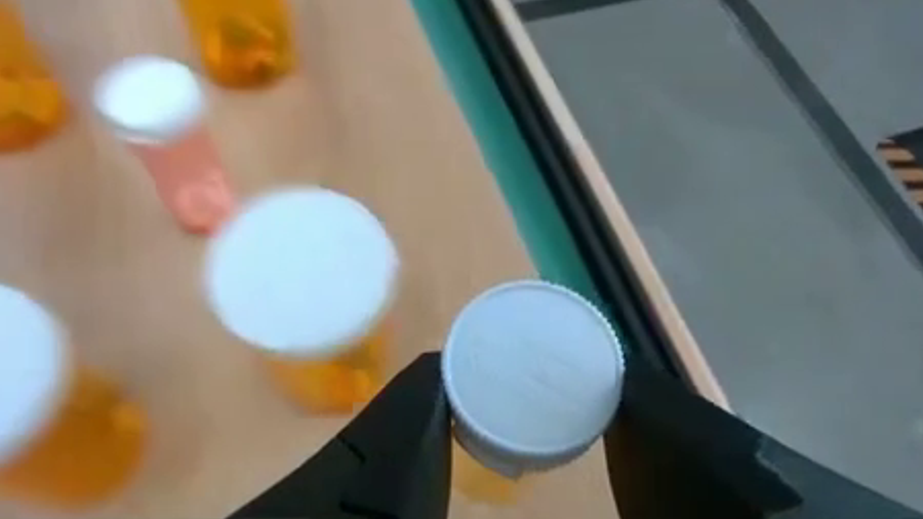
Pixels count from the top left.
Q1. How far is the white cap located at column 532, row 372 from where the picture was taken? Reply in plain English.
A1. That's 9.4 centimeters.

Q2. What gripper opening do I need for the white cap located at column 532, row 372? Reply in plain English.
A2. Just about 2.6 centimeters.

